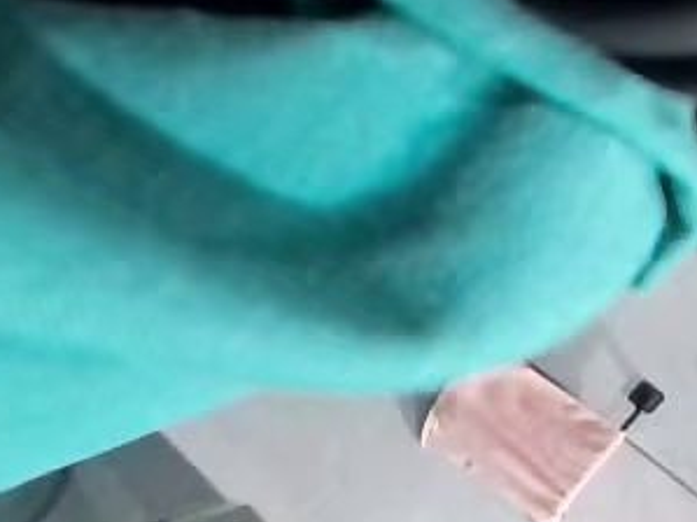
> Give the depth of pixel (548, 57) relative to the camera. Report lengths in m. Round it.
0.07 m
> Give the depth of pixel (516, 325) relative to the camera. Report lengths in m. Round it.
0.08 m
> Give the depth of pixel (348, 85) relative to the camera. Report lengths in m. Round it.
0.07 m
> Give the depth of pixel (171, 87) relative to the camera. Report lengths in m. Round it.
0.07 m
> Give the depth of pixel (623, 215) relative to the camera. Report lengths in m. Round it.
0.08 m
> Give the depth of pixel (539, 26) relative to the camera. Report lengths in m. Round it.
0.07 m
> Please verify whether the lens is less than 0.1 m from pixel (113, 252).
yes
